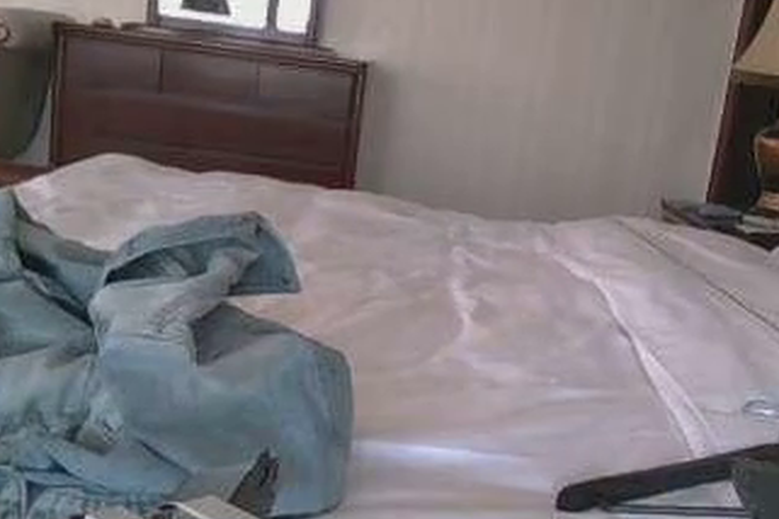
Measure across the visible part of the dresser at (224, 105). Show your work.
Real size ≈ 115.6 cm
Edge pixels: (56, 92), (361, 117)
Apparent size = √((361 − 56)² + (117 − 92)²) = 306 px
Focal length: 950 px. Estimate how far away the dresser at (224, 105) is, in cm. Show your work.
Distance from the camera = focal length × real size / apparent size = 950 × 115.6 / 306 = 358.9 cm
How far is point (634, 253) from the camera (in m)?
1.692
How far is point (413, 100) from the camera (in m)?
4.229
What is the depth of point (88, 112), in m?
3.618
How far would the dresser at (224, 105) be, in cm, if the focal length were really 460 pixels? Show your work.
Distance from the camera = focal length × real size / apparent size = 460 × 115.6 / 306 = 173.8 cm
